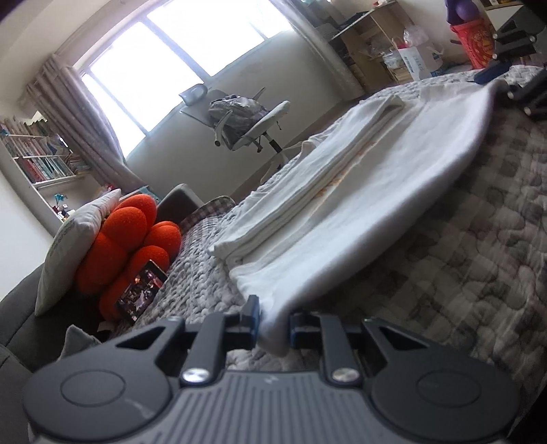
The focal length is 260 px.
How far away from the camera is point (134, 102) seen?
1.952 meters

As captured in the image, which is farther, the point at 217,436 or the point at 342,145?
the point at 342,145

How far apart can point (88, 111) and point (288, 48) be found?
2036 millimetres

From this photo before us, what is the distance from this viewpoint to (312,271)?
0.131 metres

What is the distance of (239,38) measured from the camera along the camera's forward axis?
1.976m

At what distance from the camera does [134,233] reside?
24.37 inches

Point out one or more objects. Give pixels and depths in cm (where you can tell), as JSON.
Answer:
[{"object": "orange puffy cushion", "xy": [129, 239], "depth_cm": 61.0}, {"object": "white pillow", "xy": [71, 245], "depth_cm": 51.0}, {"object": "grey patterned quilt", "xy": [479, 239], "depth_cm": 12.0}, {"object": "white cloth", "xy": [359, 218]}, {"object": "small screen", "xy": [142, 290], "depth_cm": 56.0}, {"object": "thick strip", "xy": [317, 177], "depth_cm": 30.2}]

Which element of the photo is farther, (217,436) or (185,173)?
(185,173)

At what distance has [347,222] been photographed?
0.197 m

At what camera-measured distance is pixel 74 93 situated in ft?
4.947

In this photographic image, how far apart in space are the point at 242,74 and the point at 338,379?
8.684 feet

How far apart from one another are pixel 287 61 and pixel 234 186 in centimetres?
142.7

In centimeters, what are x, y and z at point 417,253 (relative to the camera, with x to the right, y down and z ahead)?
(9.7, 0.8, 14.9)

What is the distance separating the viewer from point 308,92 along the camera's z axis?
89.60 inches

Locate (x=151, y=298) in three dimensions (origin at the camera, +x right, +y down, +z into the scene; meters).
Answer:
(-0.284, 0.138, 0.556)

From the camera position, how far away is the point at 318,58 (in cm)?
212.6

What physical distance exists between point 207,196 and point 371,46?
2.220 meters

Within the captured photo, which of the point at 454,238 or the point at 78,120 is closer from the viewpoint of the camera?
the point at 454,238
